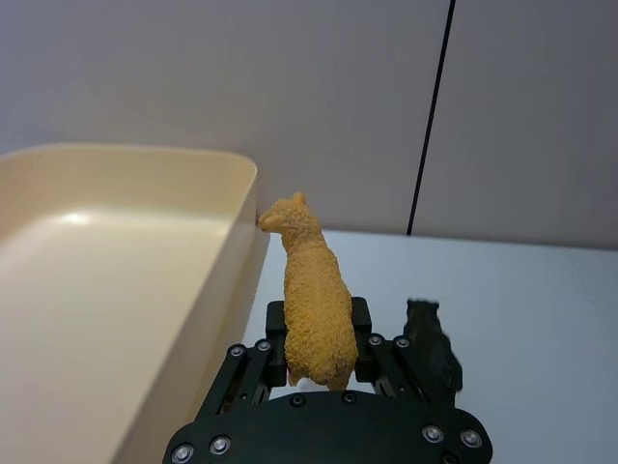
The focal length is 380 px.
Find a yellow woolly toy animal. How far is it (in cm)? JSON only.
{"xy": [321, 342], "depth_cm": 14.4}
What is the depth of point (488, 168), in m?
0.377
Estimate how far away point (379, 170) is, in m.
0.389
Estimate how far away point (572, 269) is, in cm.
37.8
